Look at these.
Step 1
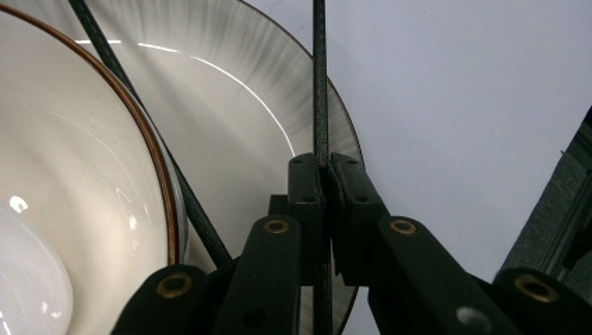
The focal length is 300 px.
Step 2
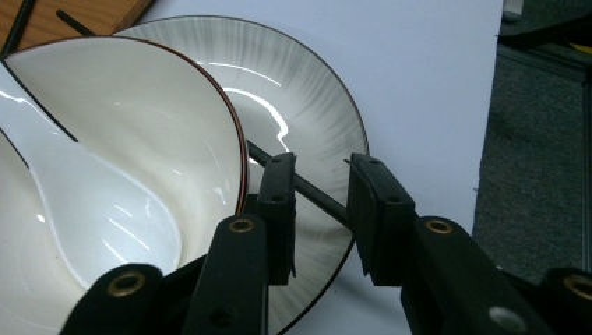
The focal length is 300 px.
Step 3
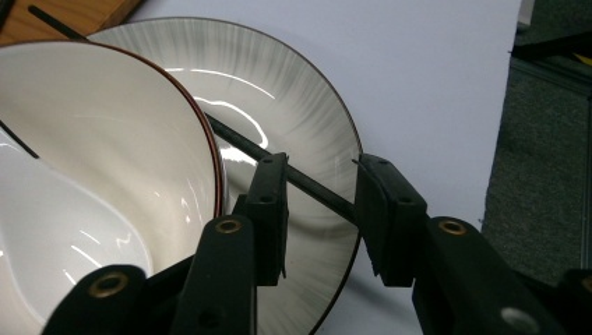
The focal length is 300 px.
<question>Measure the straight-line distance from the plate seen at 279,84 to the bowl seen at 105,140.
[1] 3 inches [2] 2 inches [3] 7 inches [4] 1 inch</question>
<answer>[1]</answer>
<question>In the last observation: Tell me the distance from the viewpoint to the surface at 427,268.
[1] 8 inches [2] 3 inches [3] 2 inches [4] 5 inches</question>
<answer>[2]</answer>
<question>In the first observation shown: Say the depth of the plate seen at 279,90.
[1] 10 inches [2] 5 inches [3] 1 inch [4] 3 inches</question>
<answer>[2]</answer>
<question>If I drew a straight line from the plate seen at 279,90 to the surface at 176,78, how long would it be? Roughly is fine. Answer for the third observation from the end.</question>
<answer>2 inches</answer>
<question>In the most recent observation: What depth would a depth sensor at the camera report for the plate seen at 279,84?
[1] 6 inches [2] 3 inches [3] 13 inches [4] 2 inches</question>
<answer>[1]</answer>
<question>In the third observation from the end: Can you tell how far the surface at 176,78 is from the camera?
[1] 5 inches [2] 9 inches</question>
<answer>[1]</answer>
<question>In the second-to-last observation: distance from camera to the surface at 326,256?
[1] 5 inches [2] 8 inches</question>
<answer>[1]</answer>
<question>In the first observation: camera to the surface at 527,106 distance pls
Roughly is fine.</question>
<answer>7 inches</answer>
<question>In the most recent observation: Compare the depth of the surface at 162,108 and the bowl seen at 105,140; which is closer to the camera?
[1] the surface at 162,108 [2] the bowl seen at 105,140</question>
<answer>[1]</answer>
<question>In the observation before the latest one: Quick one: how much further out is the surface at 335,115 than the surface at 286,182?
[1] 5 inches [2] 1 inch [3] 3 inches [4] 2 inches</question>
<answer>[3]</answer>
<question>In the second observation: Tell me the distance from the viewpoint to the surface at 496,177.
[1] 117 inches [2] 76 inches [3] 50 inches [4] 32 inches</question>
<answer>[4]</answer>
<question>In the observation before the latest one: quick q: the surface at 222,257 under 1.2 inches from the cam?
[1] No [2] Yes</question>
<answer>[1]</answer>
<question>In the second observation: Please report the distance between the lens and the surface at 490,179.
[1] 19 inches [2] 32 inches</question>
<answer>[2]</answer>
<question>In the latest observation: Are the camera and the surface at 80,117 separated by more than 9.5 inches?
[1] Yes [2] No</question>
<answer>[2]</answer>
